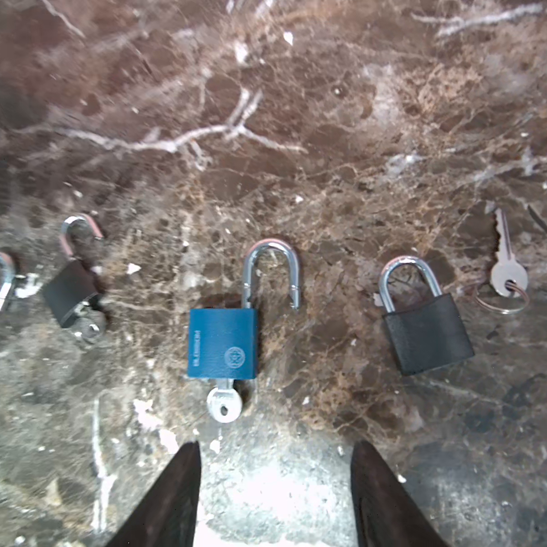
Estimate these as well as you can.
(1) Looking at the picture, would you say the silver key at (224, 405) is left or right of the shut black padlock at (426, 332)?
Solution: left
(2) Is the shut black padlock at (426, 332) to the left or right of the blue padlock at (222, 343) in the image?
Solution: right
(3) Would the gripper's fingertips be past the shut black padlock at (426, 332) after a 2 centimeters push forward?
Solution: no
